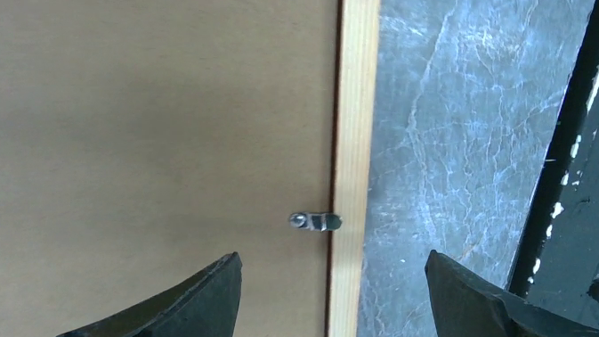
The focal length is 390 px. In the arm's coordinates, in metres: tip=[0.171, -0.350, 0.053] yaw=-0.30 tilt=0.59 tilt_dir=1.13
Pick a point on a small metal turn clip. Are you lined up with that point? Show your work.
Small metal turn clip: pixel (303, 219)
Spot straight below the gripper: (330, 238)
Offset right in the picture ≈ -0.011 m
Offset up in the picture ≈ 0.009 m
Picture right, in the arm's axes = (cos(yaw), sin(yaw)) = (cos(-0.30), sin(-0.30)) = (0.955, -0.296)
Picture up, in the arm's axes = (-sin(yaw), cos(yaw)) = (0.296, 0.955)
Move = offset right × picture right + offset up × picture up = -0.011 × (0.955, -0.296) + 0.009 × (0.296, 0.955) = (-0.008, 0.012) m
Target = tip + move = (0.171, -0.350) + (-0.008, 0.012) = (0.163, -0.338) m
Distance to move = √((-0.008)² + 0.012²) = 0.014 m
Lined up (within 0.02 m)? 0.014 < 0.02, so yes
